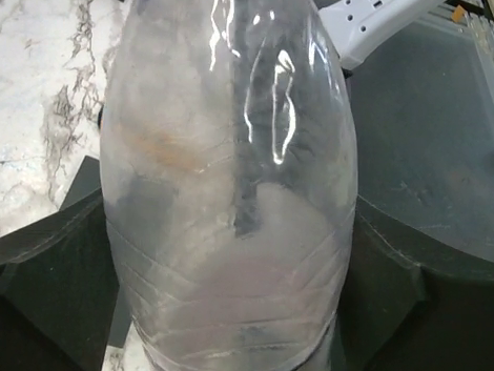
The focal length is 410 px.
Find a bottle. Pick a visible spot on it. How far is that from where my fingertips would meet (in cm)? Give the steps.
Where the fingertips would meet: at (226, 186), depth ≈ 14.9 cm
Bottle: at (228, 137), depth ≈ 7.8 cm
Ahead = object depth − fingertip depth = 7.8 − 14.9 = -7.1 cm
Right of the fingertips ≈ 0.4 cm
Down from the fingertips ≈ -1.8 cm
Distance = √(ahead² + right² + down²) = √((-7.1)² + 0.4² + (-1.8)²) = 7.3 cm
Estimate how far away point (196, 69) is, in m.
0.08
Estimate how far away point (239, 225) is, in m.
0.08
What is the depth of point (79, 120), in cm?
45.9
